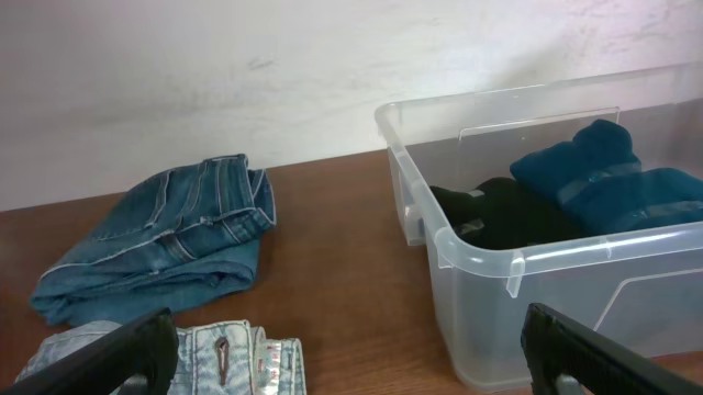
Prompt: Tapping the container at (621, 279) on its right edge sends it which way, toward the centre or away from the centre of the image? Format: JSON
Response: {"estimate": "toward the centre"}

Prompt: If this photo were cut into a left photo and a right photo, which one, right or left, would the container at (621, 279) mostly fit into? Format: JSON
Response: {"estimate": "right"}

